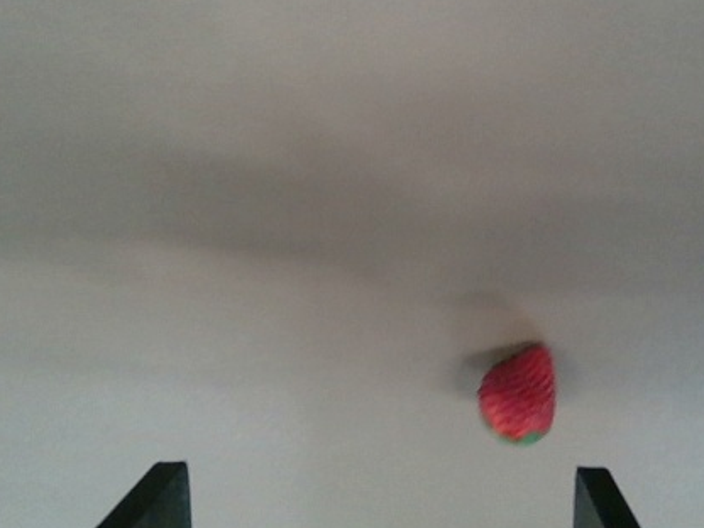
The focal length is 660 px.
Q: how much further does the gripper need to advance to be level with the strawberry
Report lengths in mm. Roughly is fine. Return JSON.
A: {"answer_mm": 85}
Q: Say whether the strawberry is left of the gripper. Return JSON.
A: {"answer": false}
